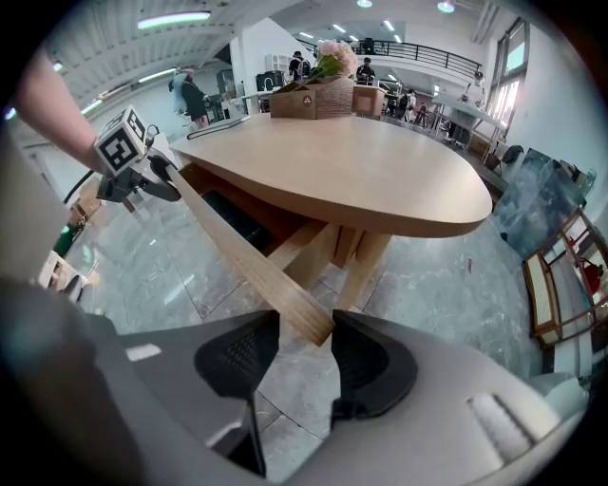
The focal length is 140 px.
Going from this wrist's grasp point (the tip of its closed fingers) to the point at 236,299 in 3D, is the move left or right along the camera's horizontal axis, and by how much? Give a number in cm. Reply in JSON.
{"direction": "left", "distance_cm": 24.2}

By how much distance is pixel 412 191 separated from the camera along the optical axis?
77 mm

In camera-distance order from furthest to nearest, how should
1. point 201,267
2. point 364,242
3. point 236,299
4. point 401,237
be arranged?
point 401,237 > point 201,267 > point 236,299 > point 364,242

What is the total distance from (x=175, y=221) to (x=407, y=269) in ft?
4.349

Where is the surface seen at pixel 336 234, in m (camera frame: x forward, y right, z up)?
(0.140, 0.031, 0.006)

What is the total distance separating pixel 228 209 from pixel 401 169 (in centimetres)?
19.1

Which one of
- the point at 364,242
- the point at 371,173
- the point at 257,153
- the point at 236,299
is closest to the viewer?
the point at 371,173

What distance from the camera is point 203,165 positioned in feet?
0.470

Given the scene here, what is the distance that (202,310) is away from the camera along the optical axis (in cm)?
42.7

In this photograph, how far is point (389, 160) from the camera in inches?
4.28

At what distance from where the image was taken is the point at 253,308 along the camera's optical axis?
444mm

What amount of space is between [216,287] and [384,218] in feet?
1.977

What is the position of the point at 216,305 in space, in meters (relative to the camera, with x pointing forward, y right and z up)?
(0.444, -0.326, -0.234)

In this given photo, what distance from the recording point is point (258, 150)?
5.13 inches

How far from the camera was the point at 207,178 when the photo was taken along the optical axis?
23.3 cm

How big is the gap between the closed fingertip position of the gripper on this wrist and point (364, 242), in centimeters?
10.3

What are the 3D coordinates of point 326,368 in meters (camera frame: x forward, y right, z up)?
(0.327, 0.059, -0.368)

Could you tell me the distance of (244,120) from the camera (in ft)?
1.200

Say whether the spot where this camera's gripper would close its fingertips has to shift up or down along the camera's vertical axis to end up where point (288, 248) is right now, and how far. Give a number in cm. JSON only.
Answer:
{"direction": "up", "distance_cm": 4.8}

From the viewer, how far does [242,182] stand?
10.0 centimetres

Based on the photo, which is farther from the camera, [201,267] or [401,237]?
[401,237]

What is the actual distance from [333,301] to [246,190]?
45.2cm

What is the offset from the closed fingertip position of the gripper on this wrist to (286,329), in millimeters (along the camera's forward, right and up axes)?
(295, -53, -225)

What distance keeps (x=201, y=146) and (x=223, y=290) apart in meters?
0.474

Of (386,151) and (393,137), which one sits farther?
(393,137)

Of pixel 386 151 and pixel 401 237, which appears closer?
pixel 386 151

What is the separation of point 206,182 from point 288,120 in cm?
24.0
